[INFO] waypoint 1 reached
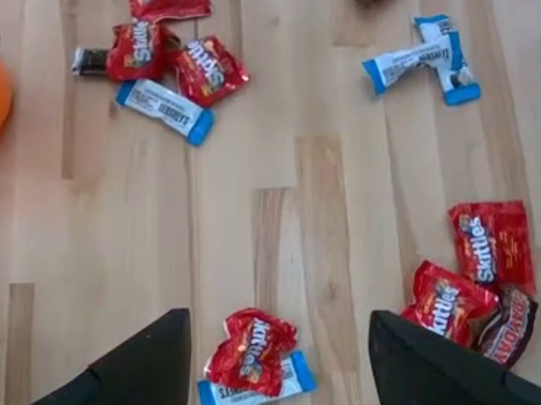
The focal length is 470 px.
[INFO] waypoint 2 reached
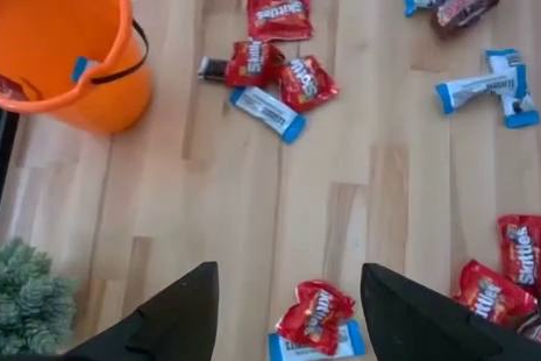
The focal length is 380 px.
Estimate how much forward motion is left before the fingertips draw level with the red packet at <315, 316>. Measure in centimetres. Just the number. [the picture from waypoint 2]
21.9
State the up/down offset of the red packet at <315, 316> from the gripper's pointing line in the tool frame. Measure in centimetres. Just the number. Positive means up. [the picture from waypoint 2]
-16.9
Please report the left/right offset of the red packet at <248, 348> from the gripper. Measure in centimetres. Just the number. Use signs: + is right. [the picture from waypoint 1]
-0.3
